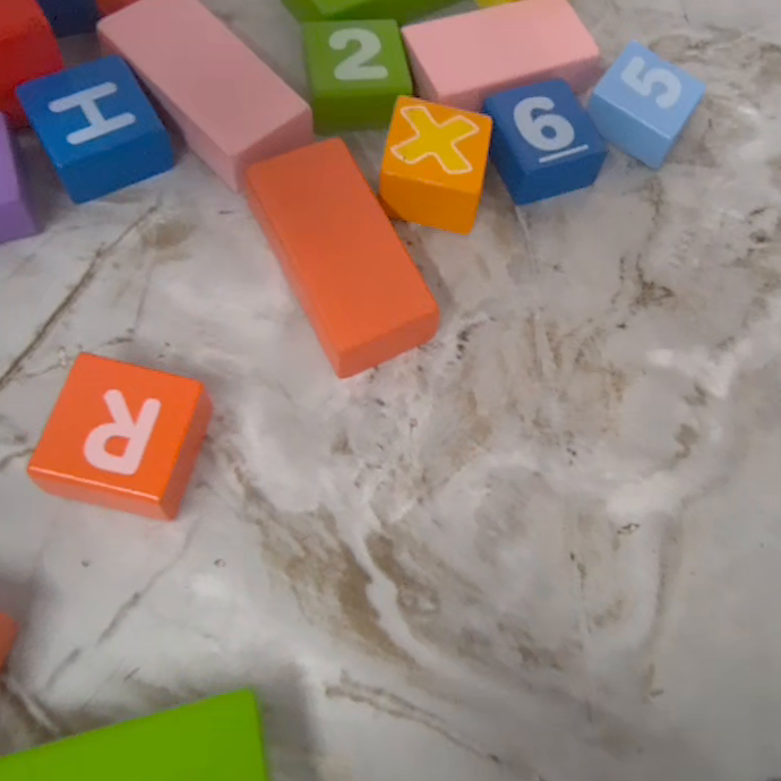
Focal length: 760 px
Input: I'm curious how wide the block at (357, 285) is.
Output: It's about 0.03m across.
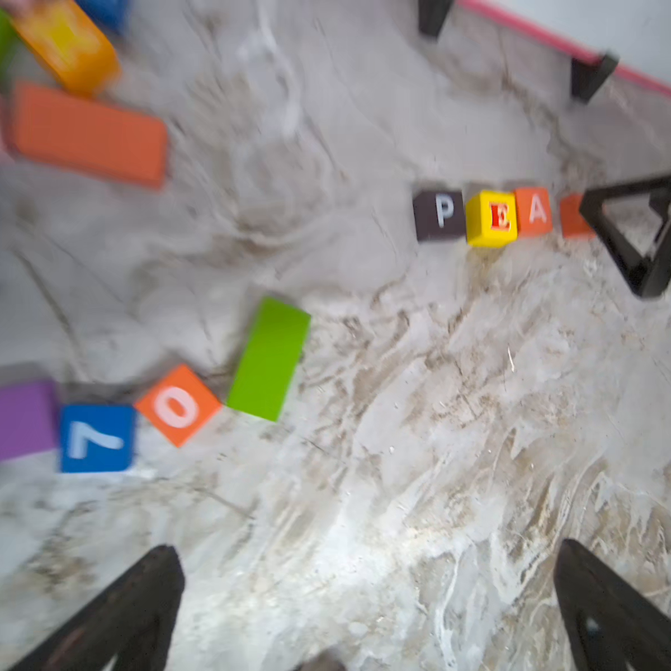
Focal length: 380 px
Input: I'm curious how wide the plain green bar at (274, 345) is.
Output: It's about 0.03m across.
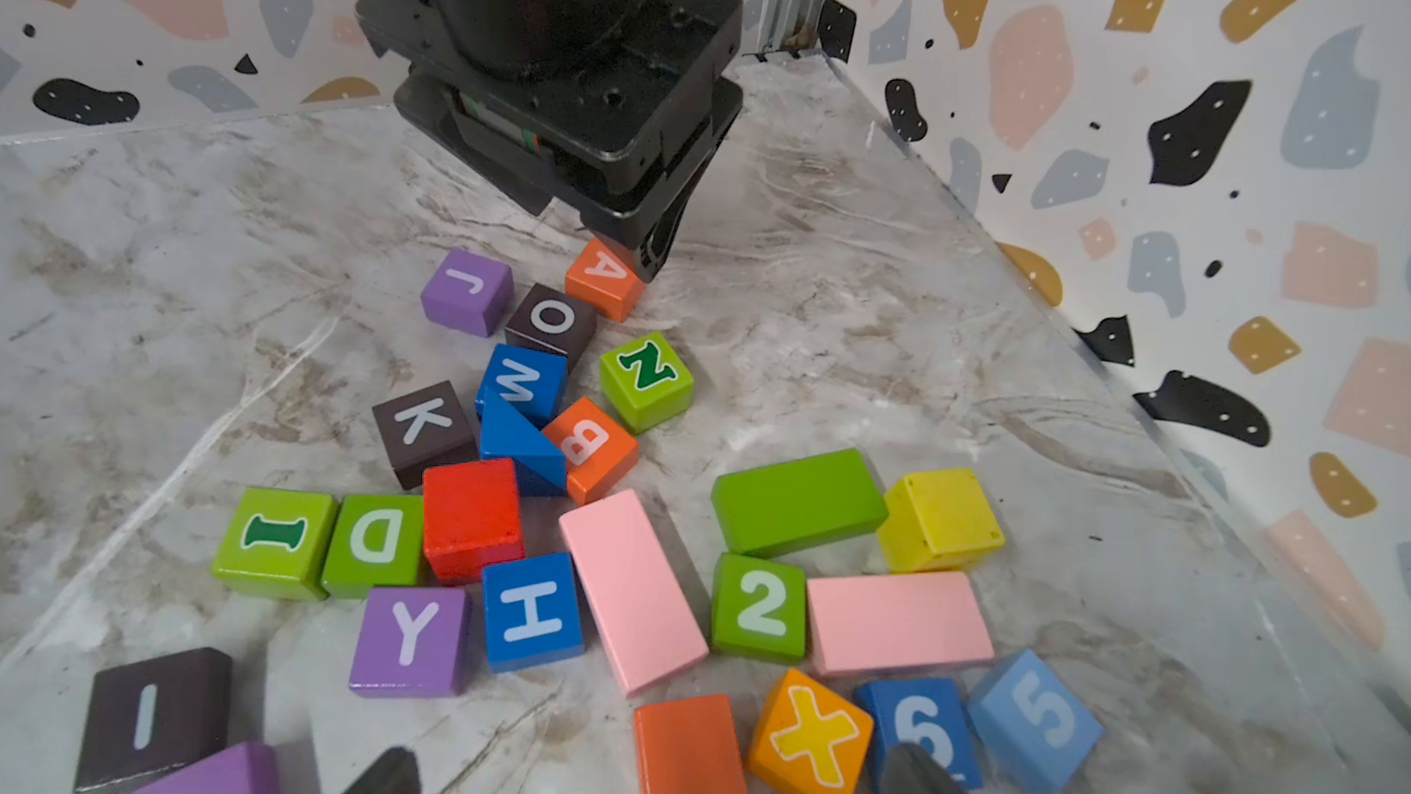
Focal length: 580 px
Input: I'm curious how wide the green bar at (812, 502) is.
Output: It's about 0.03m across.
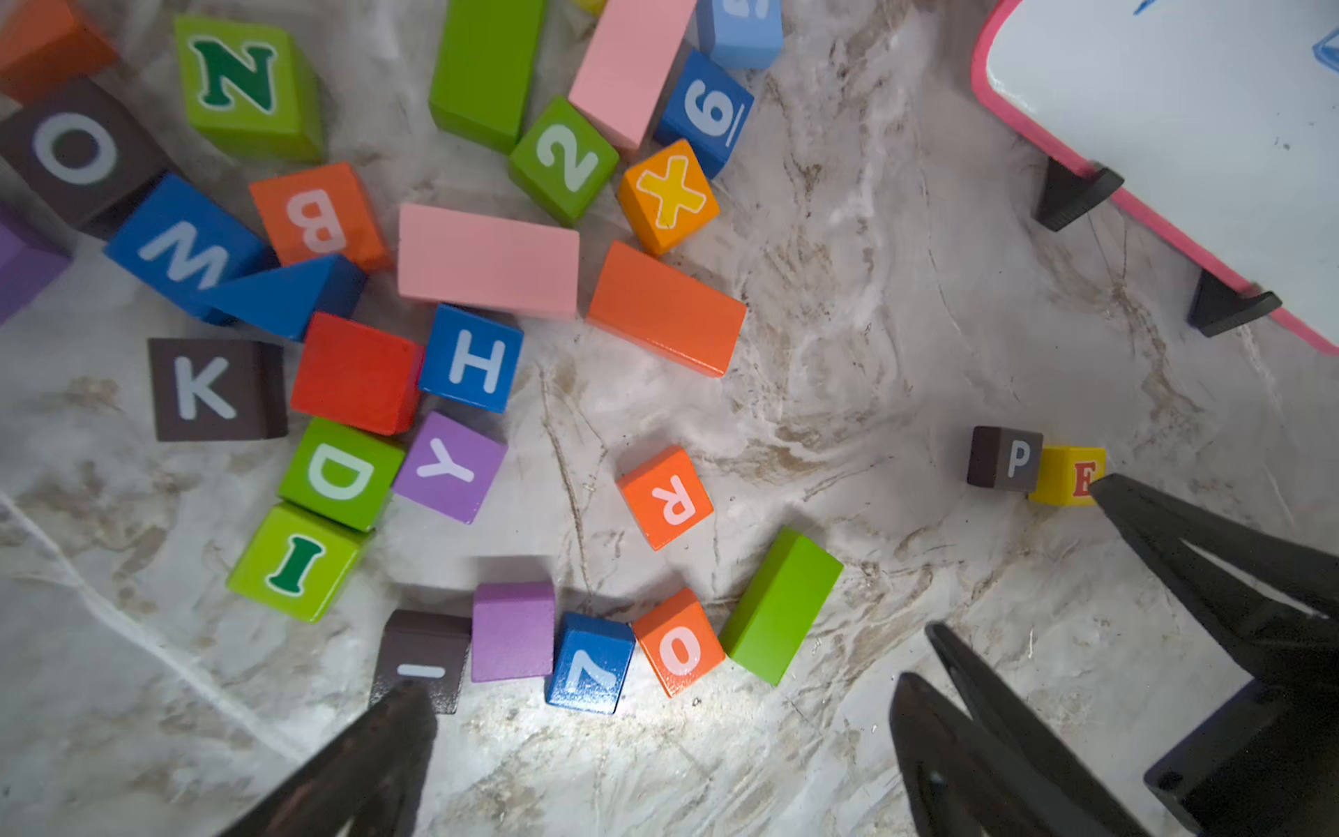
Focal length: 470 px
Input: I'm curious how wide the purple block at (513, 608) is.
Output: It's about 0.03m across.
